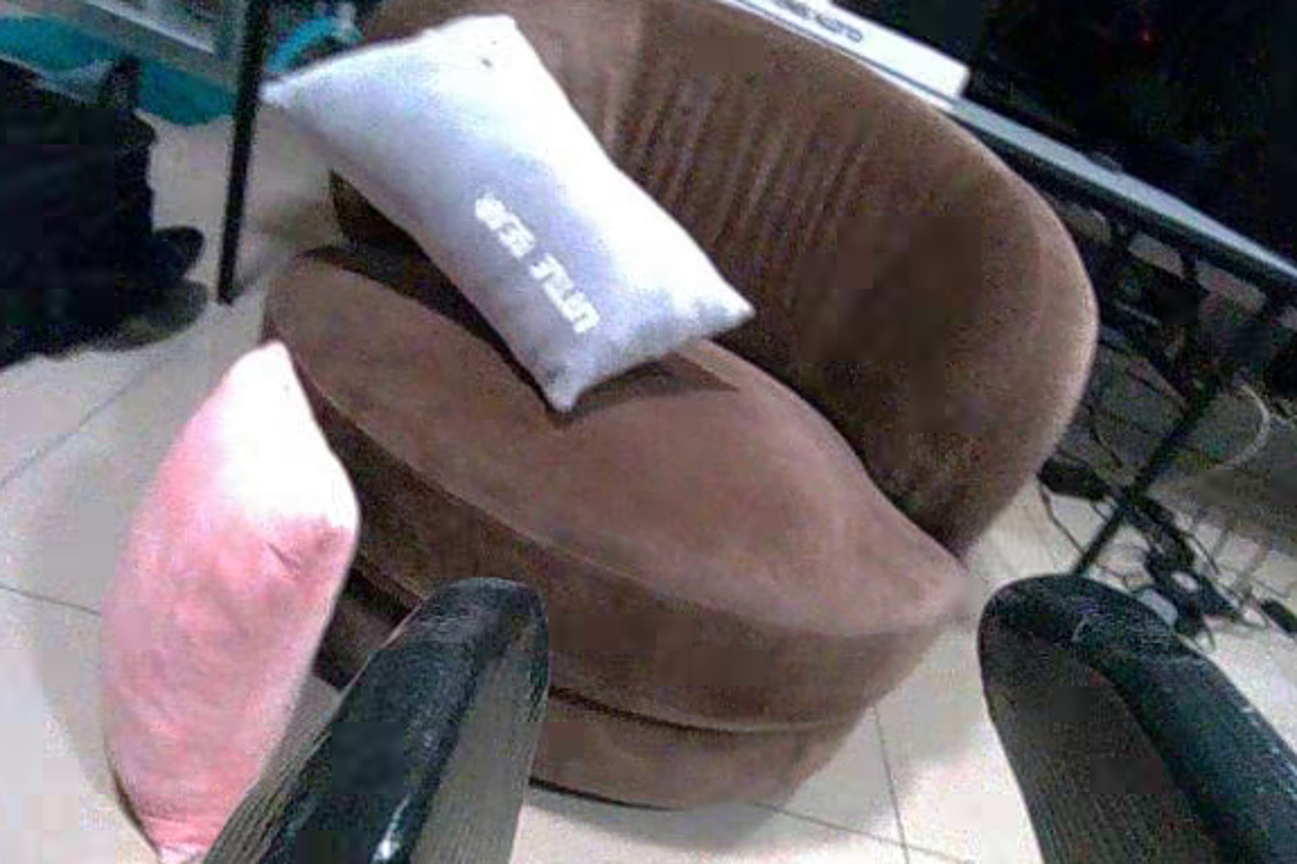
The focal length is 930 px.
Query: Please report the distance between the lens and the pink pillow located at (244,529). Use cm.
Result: 64.5 cm
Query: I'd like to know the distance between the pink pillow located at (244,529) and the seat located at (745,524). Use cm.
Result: 39.2 cm
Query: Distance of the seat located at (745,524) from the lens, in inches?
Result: 31.7 in
